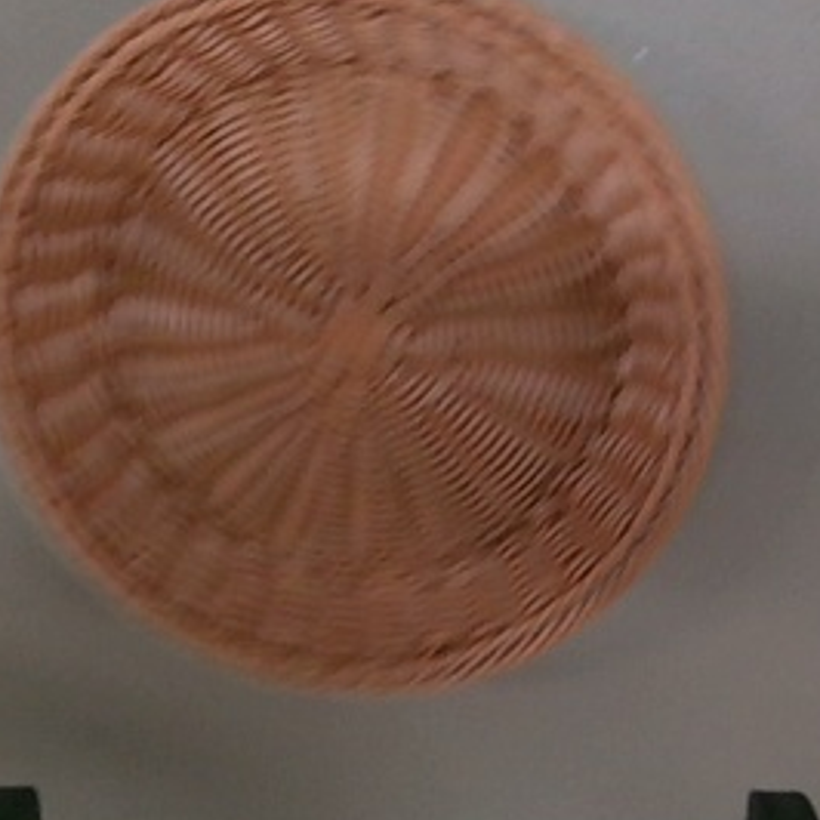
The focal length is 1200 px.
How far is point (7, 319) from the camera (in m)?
0.469
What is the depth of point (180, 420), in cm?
51.6
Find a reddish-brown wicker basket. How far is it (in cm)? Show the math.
Pixel: (349, 285)
Opposite edges: (17, 152), (692, 490)
Size in the image = √((692 - 17)² + (490 - 152)²) = 755 px
Actual size ≈ 28.6 cm
Distance from the camera = focal length · actual size / size in the image = 1200 · 28.6 / 755 = 45.5 cm
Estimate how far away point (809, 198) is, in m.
0.491
